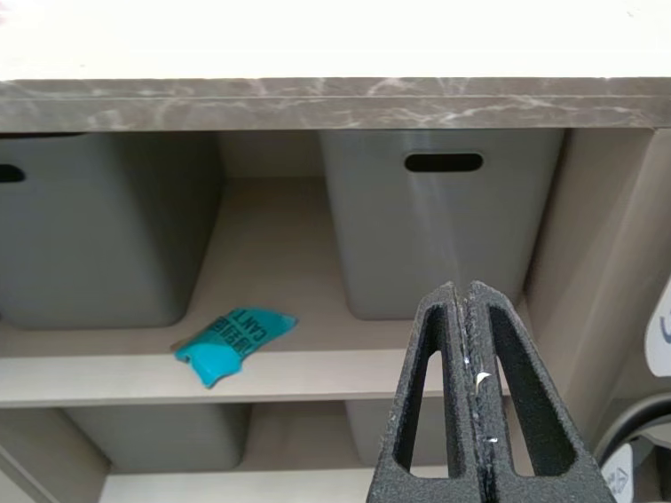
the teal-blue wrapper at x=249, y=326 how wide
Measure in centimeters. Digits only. 6.1
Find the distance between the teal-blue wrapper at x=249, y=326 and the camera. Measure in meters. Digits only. 0.743
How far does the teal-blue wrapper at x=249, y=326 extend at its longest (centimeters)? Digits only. 12.2
